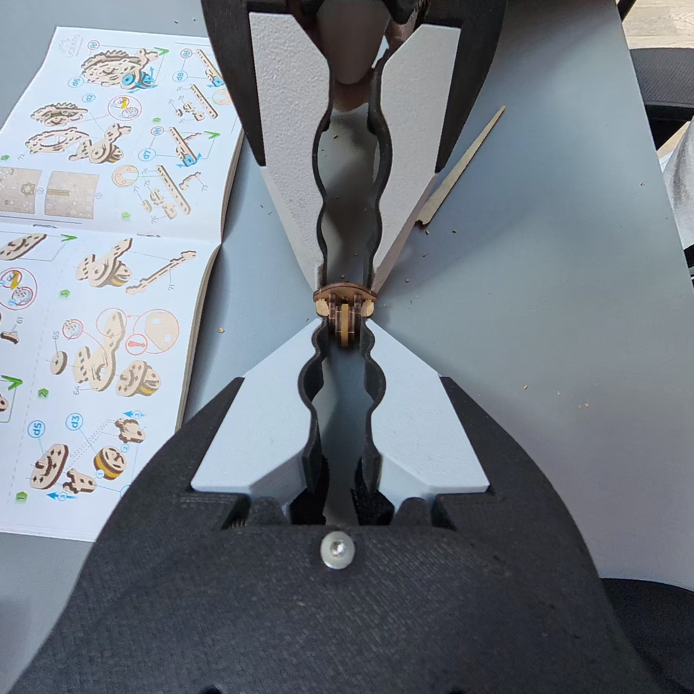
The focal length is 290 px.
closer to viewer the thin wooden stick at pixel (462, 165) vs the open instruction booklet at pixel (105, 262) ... The open instruction booklet
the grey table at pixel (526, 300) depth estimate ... 16.1 cm
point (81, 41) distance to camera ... 19.7 cm
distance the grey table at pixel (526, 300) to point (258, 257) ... 15.1 cm
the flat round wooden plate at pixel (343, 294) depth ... 14.2 cm
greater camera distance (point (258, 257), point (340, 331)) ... Point (258, 257)
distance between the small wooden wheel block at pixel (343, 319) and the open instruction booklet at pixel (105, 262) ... 12.9 cm
